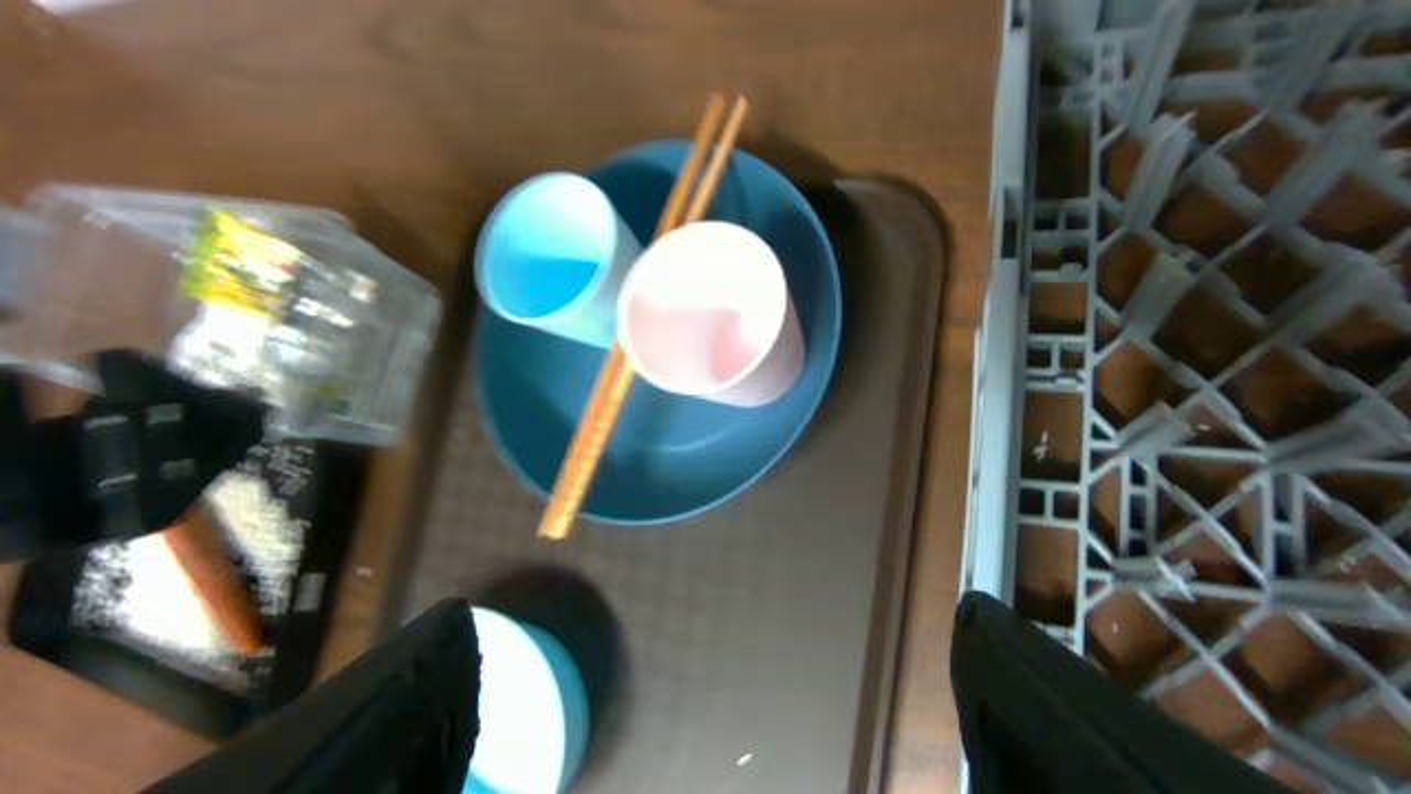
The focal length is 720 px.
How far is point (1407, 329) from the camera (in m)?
0.282
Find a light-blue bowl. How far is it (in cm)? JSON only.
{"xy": [693, 448], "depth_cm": 38.7}
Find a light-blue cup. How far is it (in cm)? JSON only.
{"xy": [556, 245], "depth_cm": 38.5}
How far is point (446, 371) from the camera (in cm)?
46.1
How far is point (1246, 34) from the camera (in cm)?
31.4
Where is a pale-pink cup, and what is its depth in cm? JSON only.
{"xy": [708, 320], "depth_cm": 36.3}
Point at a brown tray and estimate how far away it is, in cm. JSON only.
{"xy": [722, 616], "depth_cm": 36.3}
